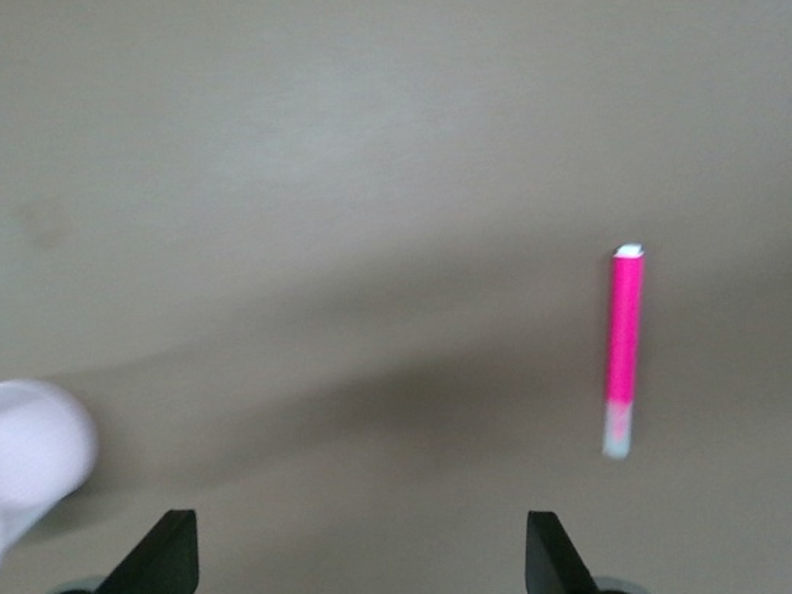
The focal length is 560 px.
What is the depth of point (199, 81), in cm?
30.4
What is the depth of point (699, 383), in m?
0.355
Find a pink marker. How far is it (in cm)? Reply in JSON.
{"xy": [628, 256], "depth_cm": 32.8}
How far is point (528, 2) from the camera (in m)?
0.303
